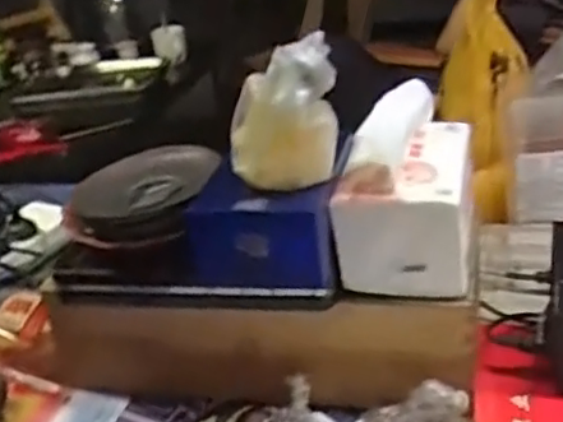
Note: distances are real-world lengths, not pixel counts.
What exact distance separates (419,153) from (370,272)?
9.5cm

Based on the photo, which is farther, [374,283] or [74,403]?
[74,403]

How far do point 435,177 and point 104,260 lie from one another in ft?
0.841

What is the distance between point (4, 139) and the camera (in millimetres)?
1660

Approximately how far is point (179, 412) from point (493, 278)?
32.4 centimetres

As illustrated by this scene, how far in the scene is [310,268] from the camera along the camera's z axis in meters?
0.537

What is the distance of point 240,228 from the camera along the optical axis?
536mm

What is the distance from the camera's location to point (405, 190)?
0.549m

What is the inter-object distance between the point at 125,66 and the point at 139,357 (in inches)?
62.30

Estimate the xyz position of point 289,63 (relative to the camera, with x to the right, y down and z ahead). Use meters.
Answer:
(0.005, -0.092, 0.502)

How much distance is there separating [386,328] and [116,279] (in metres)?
0.209

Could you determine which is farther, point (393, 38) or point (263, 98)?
point (393, 38)

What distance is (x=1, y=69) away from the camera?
219.0 centimetres

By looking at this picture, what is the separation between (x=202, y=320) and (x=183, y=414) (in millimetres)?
82

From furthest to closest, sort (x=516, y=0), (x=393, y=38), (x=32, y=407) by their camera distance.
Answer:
(x=393, y=38)
(x=516, y=0)
(x=32, y=407)

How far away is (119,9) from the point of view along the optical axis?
7.784 feet

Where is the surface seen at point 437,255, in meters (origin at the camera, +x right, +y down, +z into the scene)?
(0.107, 0.031, 0.552)

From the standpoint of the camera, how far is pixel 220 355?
0.638 m

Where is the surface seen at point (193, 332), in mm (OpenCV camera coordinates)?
(-69, 96, 637)

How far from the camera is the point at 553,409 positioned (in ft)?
1.962

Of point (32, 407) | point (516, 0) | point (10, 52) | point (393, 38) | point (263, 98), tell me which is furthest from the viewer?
point (393, 38)

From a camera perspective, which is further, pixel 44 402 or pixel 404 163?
pixel 44 402

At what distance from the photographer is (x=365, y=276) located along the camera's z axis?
56.8 cm
